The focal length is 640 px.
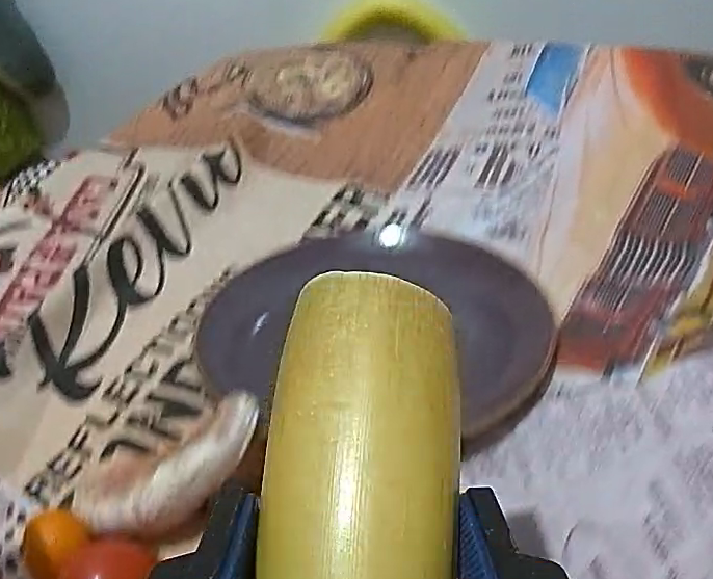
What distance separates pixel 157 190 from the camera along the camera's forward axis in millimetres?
537

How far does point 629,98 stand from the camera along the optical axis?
51.4 cm

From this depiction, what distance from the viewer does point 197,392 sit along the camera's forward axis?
34.1cm

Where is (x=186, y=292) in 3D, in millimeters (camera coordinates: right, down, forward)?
(-115, 1, 427)

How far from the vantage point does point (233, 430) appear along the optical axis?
0.269m

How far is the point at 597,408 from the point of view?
294mm

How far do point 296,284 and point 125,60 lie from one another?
53.53 inches

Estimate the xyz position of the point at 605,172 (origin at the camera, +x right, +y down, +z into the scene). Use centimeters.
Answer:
(18.4, -9.0, 44.8)

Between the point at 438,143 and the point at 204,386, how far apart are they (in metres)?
0.310

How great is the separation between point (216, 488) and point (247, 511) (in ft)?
0.552

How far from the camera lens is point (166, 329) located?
392 mm

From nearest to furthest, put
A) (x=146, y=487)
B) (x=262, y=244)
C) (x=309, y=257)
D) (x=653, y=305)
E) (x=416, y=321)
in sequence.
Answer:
1. (x=416, y=321)
2. (x=146, y=487)
3. (x=653, y=305)
4. (x=309, y=257)
5. (x=262, y=244)

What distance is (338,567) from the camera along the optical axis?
9.4 cm

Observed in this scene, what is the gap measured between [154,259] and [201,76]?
0.967 ft

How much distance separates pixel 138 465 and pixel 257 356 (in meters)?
0.095

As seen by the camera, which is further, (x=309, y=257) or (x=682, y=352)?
(x=309, y=257)

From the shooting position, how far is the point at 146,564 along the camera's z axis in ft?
0.727

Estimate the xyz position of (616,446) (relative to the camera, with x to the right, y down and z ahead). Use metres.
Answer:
(0.121, 0.071, 0.275)

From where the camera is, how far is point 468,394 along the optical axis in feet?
0.991

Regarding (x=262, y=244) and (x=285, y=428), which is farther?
(x=262, y=244)

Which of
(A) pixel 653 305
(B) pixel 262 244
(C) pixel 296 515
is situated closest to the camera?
(C) pixel 296 515

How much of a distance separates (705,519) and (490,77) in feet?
1.590
